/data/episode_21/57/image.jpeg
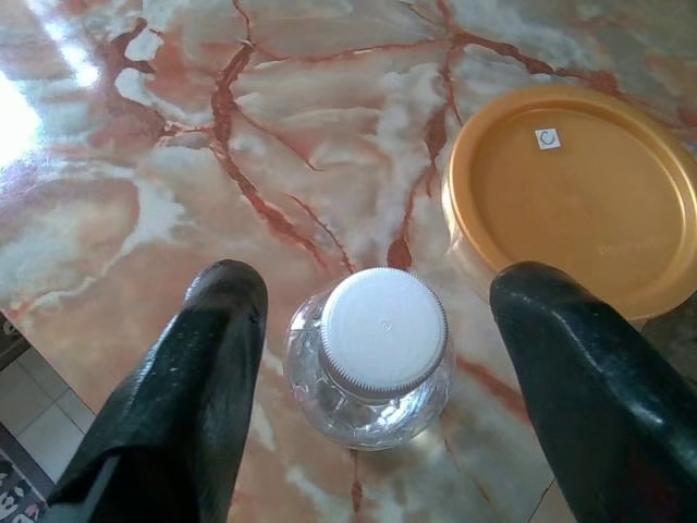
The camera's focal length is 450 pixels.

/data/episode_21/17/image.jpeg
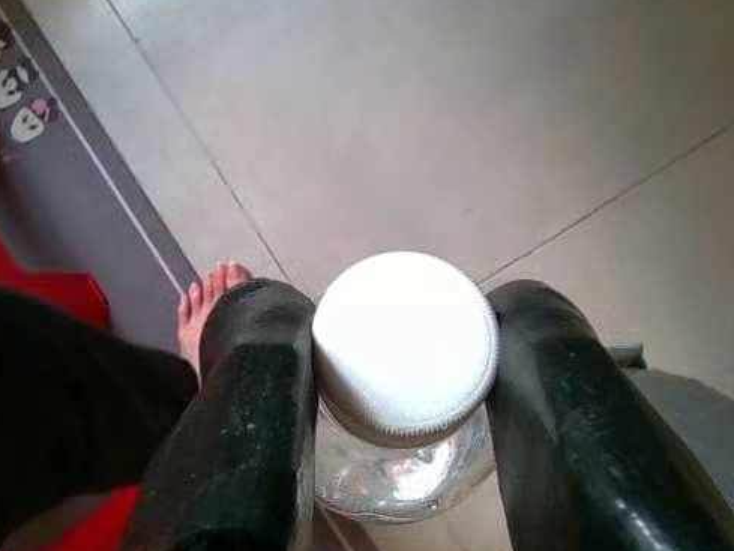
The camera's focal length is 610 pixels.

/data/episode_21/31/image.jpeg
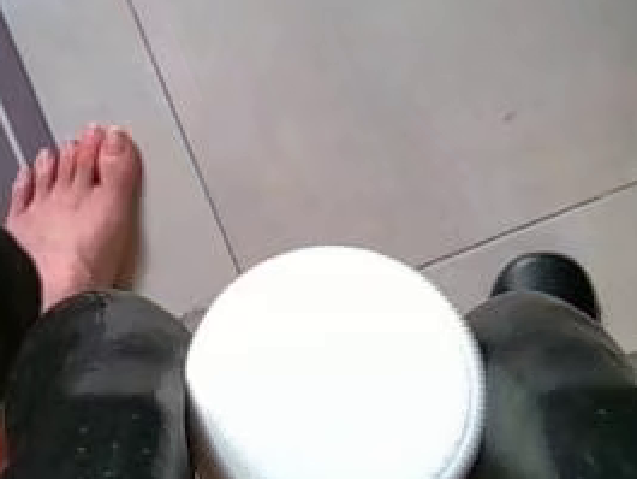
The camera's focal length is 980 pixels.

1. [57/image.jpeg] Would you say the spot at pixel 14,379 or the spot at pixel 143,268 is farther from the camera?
spot at pixel 14,379
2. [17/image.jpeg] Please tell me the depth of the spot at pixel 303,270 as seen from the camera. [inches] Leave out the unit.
27.3
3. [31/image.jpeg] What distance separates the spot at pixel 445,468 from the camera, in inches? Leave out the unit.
3.3
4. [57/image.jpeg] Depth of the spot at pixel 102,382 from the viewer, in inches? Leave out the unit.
8.8
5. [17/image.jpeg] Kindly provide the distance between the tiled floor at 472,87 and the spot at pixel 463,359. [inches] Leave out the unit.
24.0
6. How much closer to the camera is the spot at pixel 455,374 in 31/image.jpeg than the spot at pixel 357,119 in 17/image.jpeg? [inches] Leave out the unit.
23.0
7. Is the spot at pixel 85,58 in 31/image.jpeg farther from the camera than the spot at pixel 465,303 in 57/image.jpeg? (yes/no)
Yes.
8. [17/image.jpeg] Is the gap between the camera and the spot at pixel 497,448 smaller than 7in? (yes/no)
Yes.
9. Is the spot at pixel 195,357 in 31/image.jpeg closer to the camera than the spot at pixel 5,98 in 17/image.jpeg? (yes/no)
Yes.
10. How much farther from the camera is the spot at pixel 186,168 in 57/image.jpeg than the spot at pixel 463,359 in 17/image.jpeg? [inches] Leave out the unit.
7.5
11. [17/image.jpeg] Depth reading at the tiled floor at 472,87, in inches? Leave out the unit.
25.5
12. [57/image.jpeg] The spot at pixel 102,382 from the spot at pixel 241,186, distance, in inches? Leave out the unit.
5.2
